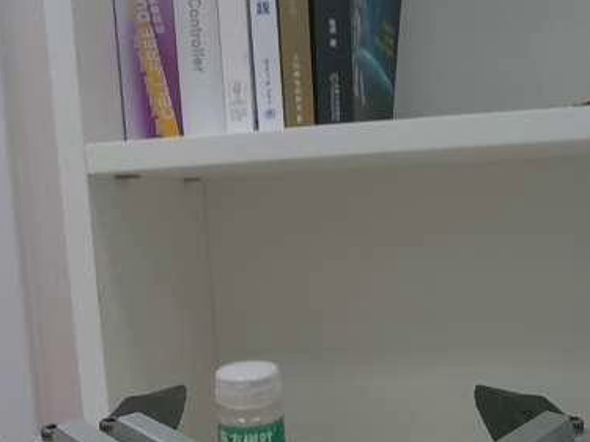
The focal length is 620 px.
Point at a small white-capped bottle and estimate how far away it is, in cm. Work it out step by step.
Location: (246, 387)
Endpoints: (217, 408), (281, 405)
Size in pixels = √((281 − 217)² + (408 − 405)²) = 64 px
True size ≈ 3.9 cm
Depth = focal length × true size / size in pixels = 620 × 3.9 / 64 = 37.8 cm
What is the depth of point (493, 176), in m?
0.574
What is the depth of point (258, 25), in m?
0.404
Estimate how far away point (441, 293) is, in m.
0.592
